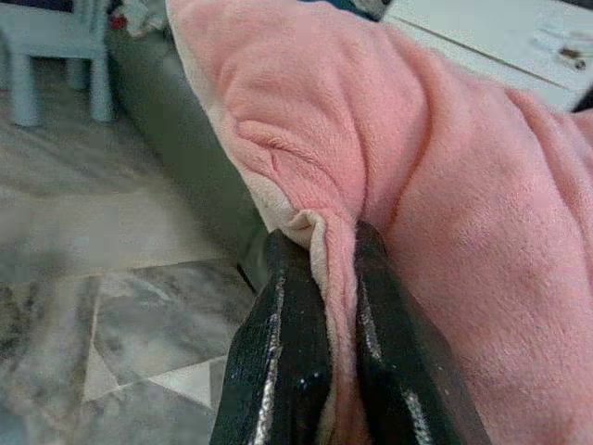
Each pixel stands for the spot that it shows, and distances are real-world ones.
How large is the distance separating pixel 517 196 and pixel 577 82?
24.85 inches

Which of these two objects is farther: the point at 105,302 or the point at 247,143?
the point at 105,302

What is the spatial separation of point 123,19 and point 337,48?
1262mm

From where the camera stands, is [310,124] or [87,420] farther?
[87,420]

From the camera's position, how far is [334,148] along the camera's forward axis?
9.2 cm

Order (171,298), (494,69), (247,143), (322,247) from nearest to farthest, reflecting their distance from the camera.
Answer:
1. (322,247)
2. (247,143)
3. (494,69)
4. (171,298)

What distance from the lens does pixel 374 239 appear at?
3.08 inches

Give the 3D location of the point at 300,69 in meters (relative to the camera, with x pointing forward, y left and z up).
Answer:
(0.102, 0.000, 0.042)

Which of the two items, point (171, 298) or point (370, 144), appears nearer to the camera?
point (370, 144)

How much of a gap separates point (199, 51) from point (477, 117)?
0.088m

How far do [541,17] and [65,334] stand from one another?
1080mm

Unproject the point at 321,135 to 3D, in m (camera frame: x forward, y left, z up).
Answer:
(0.094, -0.005, 0.022)

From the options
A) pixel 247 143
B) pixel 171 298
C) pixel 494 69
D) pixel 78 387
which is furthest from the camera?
pixel 171 298

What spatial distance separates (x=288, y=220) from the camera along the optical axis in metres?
0.079

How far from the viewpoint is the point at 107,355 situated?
2.688 ft

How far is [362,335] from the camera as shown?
0.202ft

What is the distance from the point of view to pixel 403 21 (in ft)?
2.270

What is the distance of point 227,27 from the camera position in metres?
0.111

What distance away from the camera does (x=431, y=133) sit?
10.4 centimetres

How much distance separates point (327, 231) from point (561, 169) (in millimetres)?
76

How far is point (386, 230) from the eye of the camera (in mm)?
101

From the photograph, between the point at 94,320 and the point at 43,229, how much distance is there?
0.996 ft

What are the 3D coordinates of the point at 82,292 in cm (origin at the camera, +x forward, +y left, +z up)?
(89.2, 52.1, -16.3)
